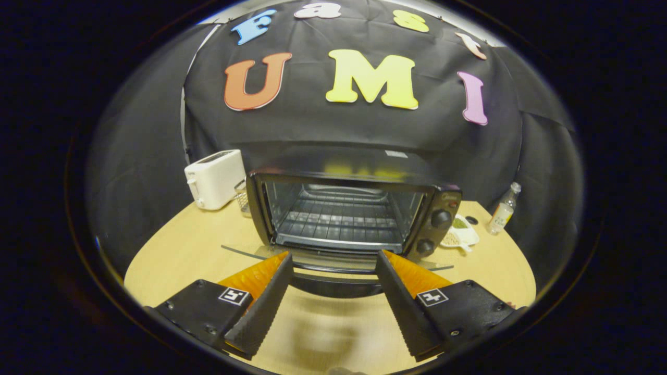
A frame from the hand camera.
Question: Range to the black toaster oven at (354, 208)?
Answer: It's 42.5 cm away.

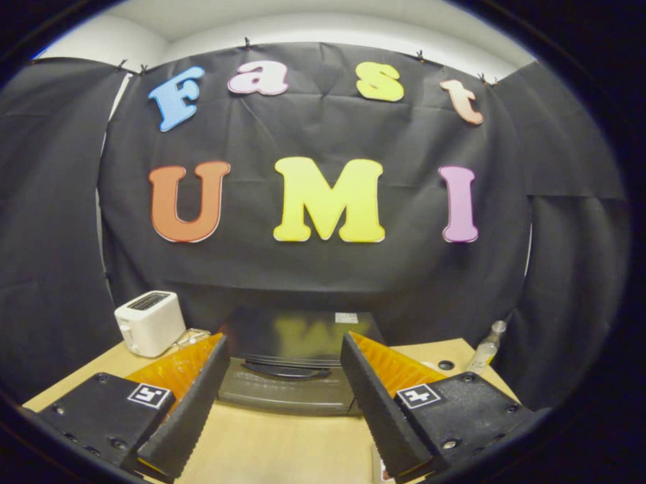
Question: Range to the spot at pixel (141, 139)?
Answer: It's 61.8 cm away.

